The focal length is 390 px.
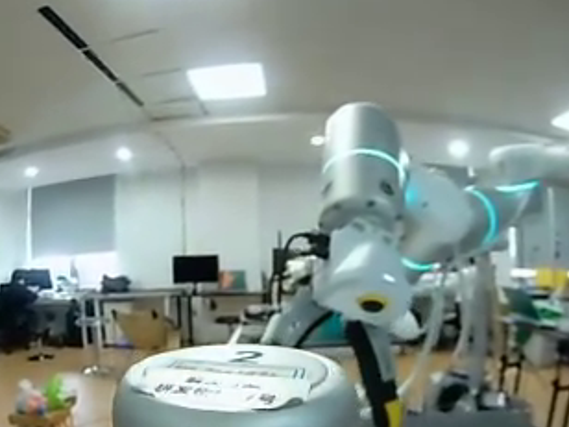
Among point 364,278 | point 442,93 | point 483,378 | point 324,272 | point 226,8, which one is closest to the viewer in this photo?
point 364,278

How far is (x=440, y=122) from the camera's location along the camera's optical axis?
4.004 m

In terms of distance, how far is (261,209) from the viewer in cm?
512.3

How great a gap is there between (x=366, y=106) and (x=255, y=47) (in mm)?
2537

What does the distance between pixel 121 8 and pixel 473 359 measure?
2.981 meters

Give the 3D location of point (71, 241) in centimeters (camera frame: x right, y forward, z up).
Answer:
(-297.1, 492.1, -26.9)

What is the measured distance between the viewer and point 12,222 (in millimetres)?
4766

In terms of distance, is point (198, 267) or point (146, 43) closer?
point (146, 43)

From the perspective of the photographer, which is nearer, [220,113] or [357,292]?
[357,292]

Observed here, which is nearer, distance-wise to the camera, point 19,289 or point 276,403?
point 276,403

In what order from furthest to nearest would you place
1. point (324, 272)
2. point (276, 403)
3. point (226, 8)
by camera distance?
point (226, 8)
point (324, 272)
point (276, 403)

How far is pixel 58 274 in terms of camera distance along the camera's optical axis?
4831 millimetres

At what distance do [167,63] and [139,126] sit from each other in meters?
1.283

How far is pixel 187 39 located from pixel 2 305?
13.949 feet

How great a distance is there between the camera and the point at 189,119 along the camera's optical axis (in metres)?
3.947

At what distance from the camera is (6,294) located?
4.239 meters

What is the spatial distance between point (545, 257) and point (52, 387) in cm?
528.4

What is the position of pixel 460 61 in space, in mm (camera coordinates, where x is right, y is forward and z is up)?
(1425, 2810, 1306)

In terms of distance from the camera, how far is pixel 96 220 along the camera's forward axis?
4985 mm

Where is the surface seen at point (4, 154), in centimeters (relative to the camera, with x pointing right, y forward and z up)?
(-328.9, 384.0, 92.9)

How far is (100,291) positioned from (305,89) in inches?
142.18

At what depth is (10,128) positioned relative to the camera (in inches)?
129.96

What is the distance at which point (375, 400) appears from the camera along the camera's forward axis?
345mm
